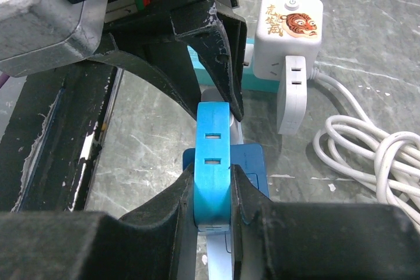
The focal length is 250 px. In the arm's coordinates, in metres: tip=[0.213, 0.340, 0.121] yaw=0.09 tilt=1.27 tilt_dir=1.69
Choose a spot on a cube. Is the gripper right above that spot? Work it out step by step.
Cube: at (287, 35)
Going straight down, the gripper lands at: (217, 170)
Error right in the picture ≈ 0.055 m
Error up in the picture ≈ 0.123 m
Picture right, in the arm's axes = (cos(yaw), sin(yaw)) = (cos(0.09), sin(0.09)) = (0.996, 0.090)
Picture up, in the arm's axes = (-sin(yaw), cos(yaw)) = (-0.090, 0.996)
Move = error right * picture right + error up * picture up = 0.055 * (0.996, 0.090) + 0.123 * (-0.090, 0.996) = (0.044, 0.127) m
New position = tip + move = (0.213, 0.340) + (0.044, 0.127) = (0.257, 0.467) m
Distance to move = sqrt(0.044^2 + 0.127^2) = 0.134 m
Lined up (within 0.02 m)? 0.134 >= 0.02, so no
